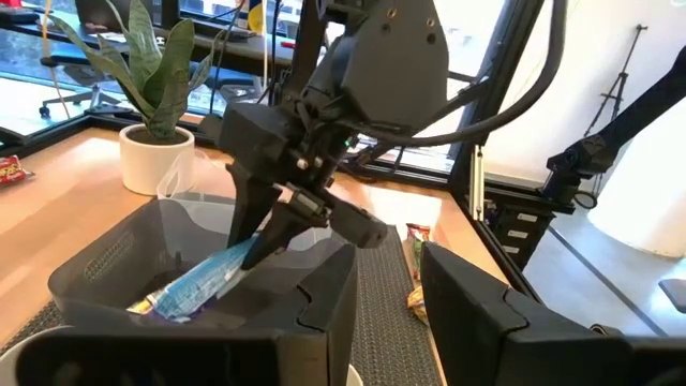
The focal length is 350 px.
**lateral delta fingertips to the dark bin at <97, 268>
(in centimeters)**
left: 20.3

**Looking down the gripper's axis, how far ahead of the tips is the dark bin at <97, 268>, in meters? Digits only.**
0.133

